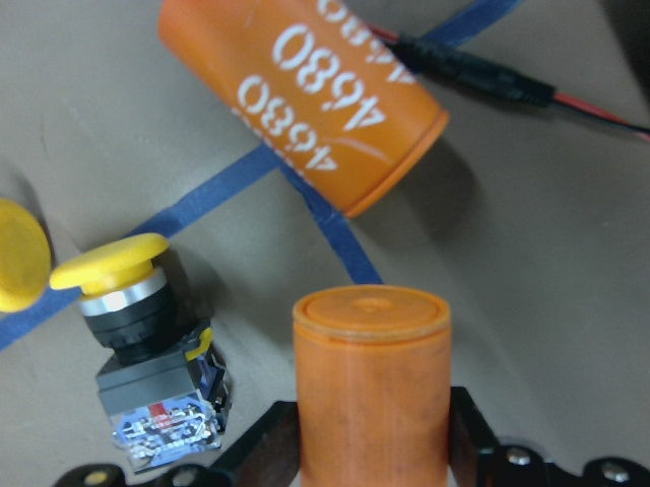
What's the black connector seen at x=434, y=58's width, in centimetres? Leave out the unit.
1.1

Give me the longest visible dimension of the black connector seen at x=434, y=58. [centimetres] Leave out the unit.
6.0

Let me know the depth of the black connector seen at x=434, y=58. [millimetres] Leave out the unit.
167

